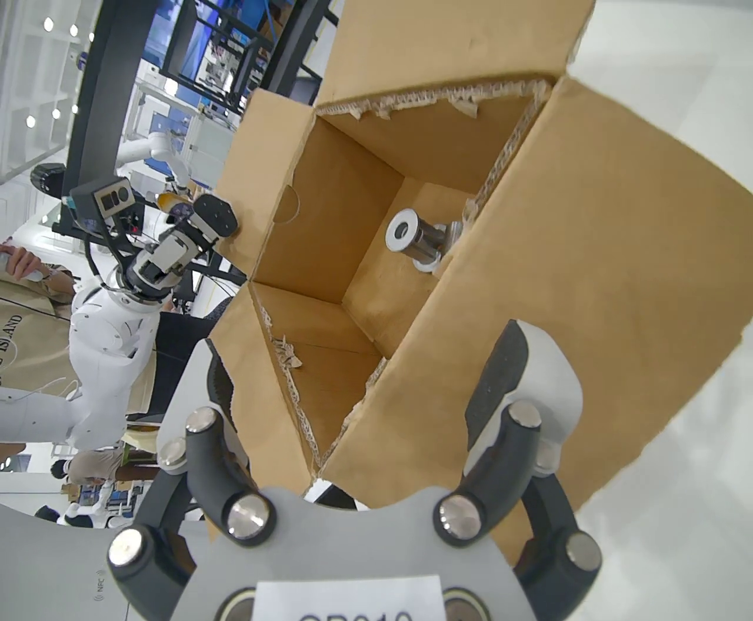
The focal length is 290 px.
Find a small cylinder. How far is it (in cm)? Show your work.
Pixel: (409, 236)
Edges: (389, 224), (441, 246)
Size in the image = √((441 − 389)² + (246 − 224)²) = 56 px
Actual size ≈ 6.1 cm
Distance = focal length × actual size ÷ size in the image = 290 × 6.1 ÷ 56 = 31.6 cm
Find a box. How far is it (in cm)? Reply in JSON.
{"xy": [602, 233], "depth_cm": 11.0}
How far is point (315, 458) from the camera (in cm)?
18.4
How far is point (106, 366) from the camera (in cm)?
44.2
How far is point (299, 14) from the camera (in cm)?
70.3
